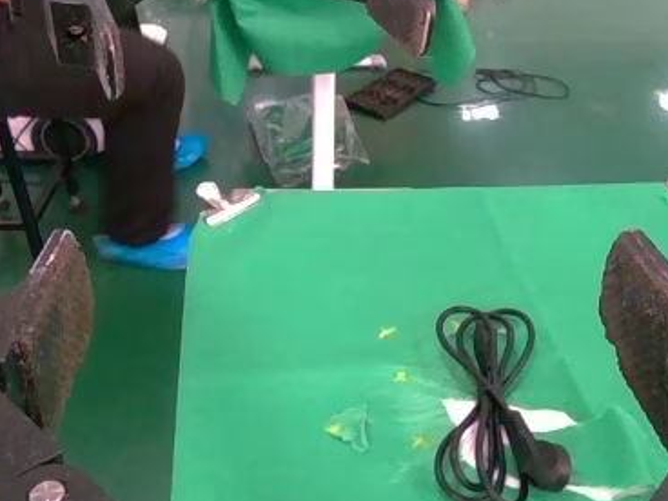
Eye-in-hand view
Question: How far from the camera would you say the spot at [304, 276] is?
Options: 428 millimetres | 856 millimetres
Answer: 856 millimetres

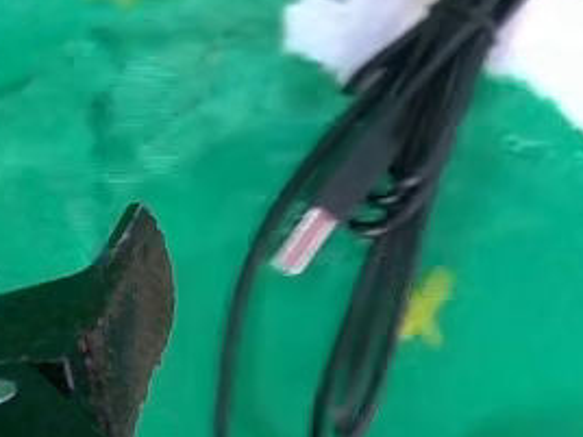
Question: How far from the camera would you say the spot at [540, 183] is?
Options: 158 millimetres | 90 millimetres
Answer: 158 millimetres

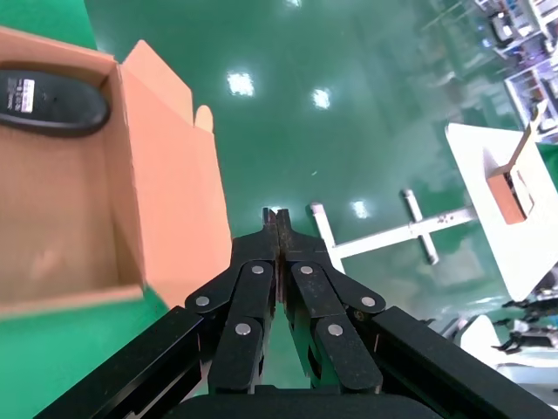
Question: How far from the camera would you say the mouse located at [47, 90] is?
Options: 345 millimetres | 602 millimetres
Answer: 345 millimetres

